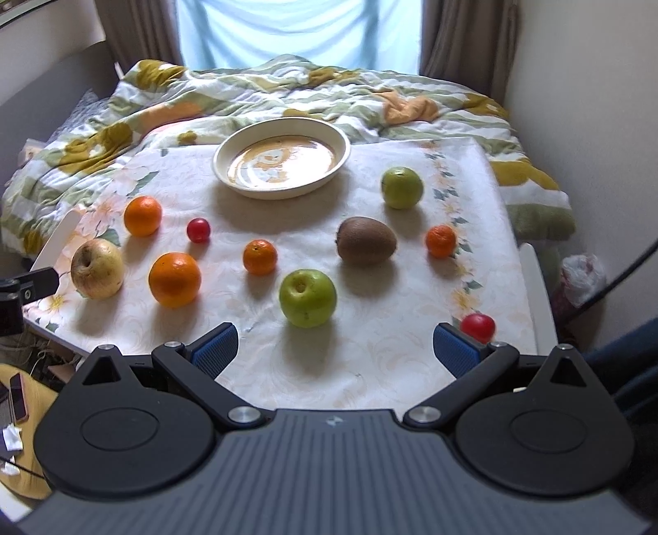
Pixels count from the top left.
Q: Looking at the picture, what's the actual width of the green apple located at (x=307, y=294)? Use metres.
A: 0.050
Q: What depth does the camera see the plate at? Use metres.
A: 0.451
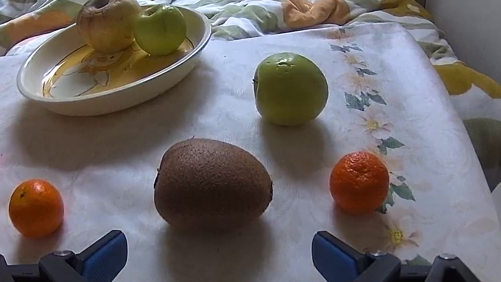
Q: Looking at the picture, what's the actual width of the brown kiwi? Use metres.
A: 0.063
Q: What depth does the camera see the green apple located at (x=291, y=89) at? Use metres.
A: 0.210
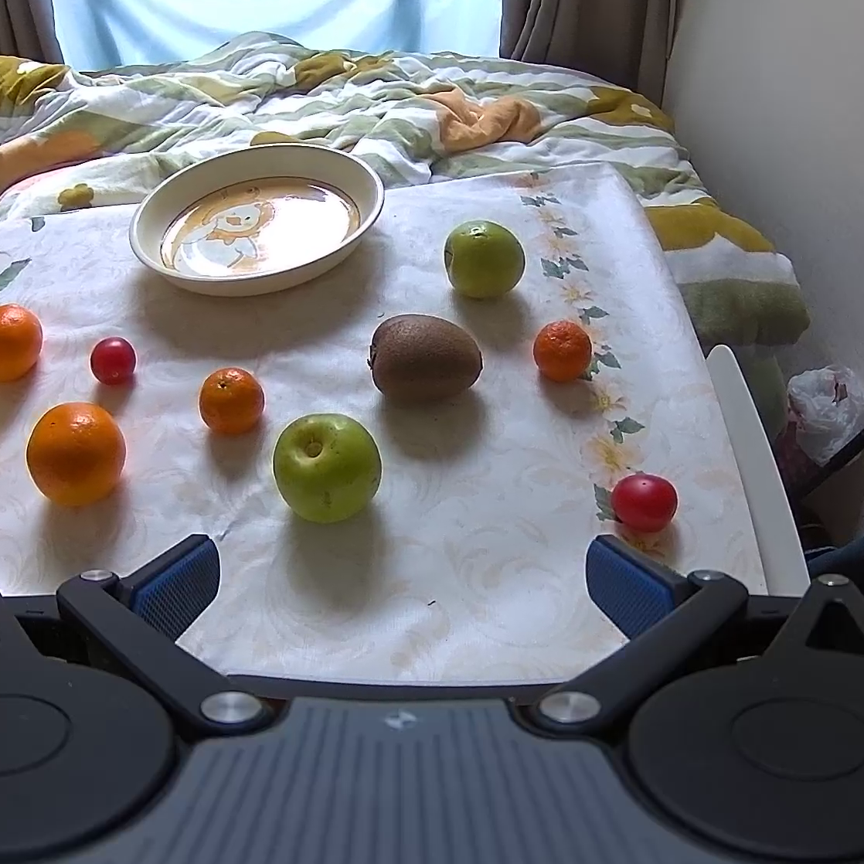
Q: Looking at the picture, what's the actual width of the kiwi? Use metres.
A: 0.063
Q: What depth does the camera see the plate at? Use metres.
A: 0.448
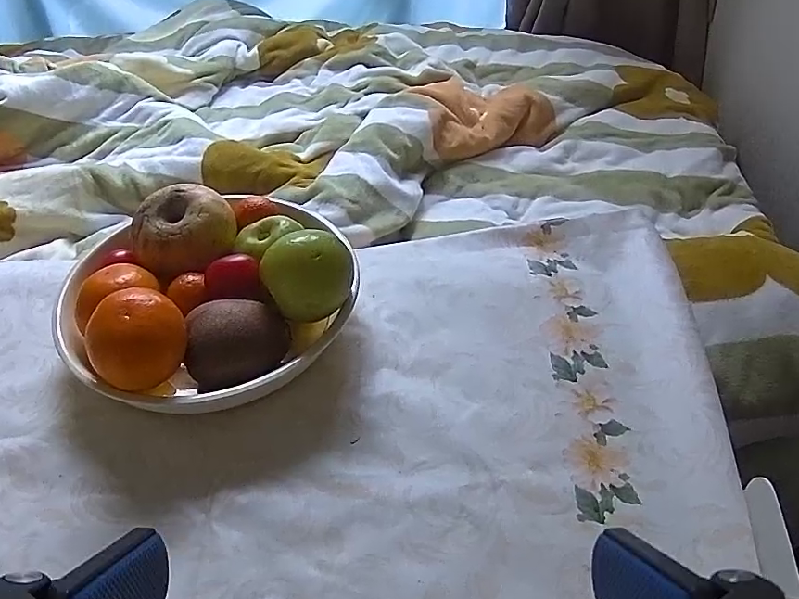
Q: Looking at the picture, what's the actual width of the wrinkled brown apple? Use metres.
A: 0.069
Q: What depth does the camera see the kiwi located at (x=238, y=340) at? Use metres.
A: 0.384
